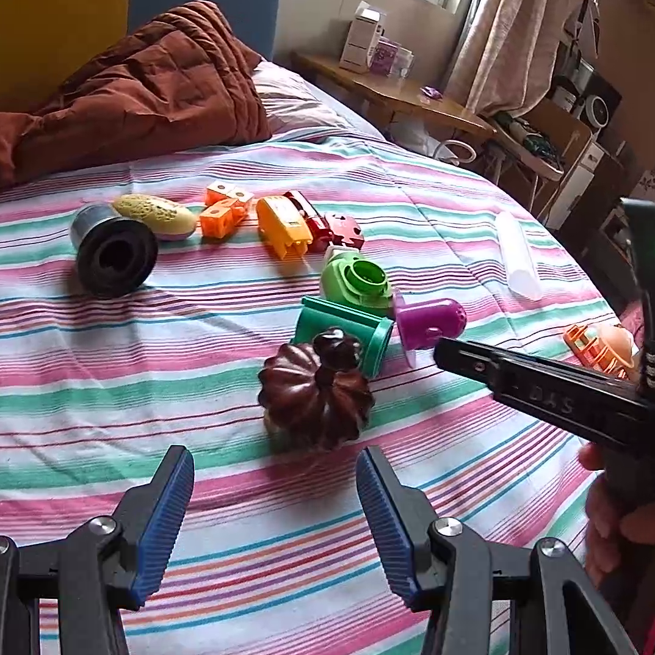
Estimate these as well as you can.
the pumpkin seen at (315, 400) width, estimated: 58 millimeters
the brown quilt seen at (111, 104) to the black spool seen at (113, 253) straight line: 223 millimeters
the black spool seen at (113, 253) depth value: 226 millimeters
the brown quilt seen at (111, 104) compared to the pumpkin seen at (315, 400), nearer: The pumpkin
